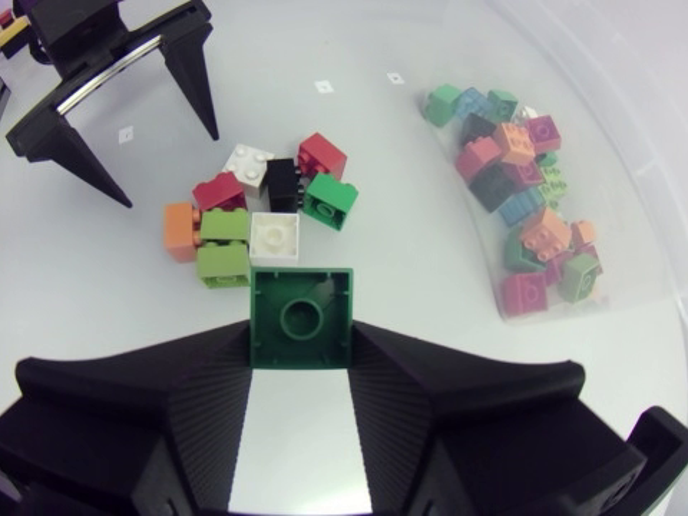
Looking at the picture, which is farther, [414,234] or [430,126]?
[430,126]

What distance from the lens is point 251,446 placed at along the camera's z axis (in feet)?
0.595

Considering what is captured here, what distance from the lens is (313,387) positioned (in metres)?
0.202

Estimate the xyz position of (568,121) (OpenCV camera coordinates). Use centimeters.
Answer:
(12.4, -7.0, 13.4)

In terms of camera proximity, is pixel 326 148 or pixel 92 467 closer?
pixel 92 467

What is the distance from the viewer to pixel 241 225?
19.6cm

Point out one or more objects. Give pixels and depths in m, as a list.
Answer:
- green plastic brick (303, 311): 0.104 m

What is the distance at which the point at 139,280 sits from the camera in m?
0.202

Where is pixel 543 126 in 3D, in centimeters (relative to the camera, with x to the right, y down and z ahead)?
(12.1, -7.4, 15.6)

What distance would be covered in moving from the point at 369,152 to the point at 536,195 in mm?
146

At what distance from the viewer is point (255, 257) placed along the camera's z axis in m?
0.201

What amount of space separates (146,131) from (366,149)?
0.664ft

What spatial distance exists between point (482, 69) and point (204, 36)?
19.2cm

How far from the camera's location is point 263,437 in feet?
0.606

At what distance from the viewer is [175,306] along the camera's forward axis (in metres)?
0.202

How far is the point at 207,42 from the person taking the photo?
0.296 m

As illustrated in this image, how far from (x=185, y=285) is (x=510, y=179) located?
24.0 cm

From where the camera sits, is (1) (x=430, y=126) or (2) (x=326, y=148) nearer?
(2) (x=326, y=148)
